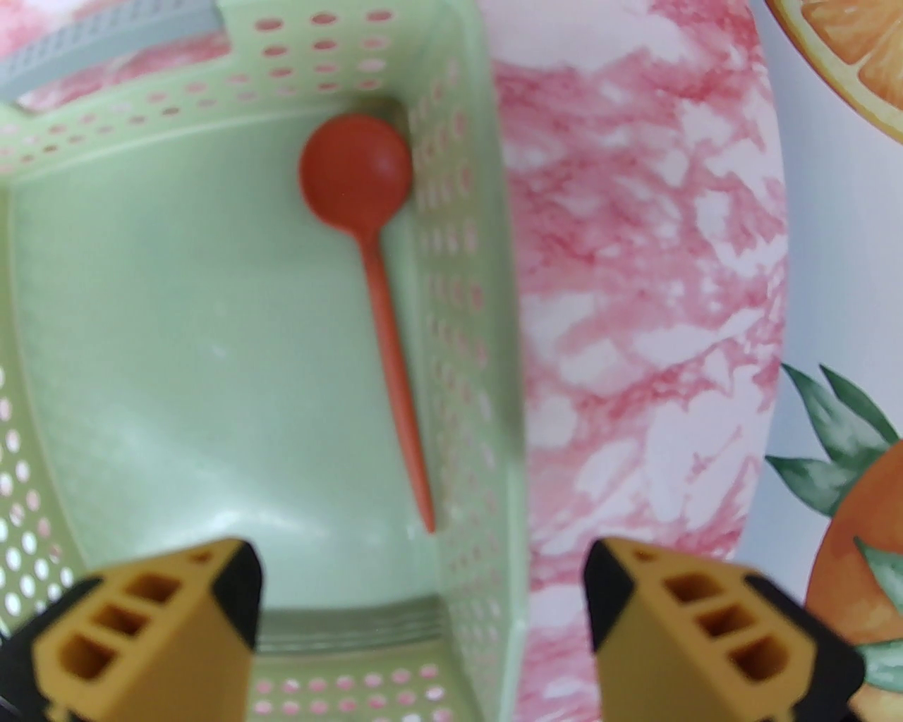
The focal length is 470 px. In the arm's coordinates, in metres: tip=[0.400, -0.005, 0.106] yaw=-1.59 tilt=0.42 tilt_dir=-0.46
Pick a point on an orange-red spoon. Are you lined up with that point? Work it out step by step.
Orange-red spoon: pixel (355, 171)
Spot straight below the gripper: (382, 436)
Offset right in the picture: about -0.011 m
Offset up in the picture: about 0.100 m
Picture right, in the arm's axes = (cos(yaw), sin(yaw)) = (cos(-1.59), sin(-1.59)) = (-0.019, -1.000)
Picture up, in the arm's axes = (-sin(yaw), cos(yaw)) = (1.000, -0.019)
Move = offset right * picture right + offset up * picture up = -0.011 * (-0.019, -1.000) + 0.100 * (1.000, -0.019) = (0.100, 0.009) m
Target = tip + move = (0.400, -0.005) + (0.100, 0.009) = (0.500, 0.004) m
Length of the move = sqrt(0.100^2 + 0.009^2) = 0.100 m
Lined up (within 0.02 m)? 0.100 >= 0.02, so no
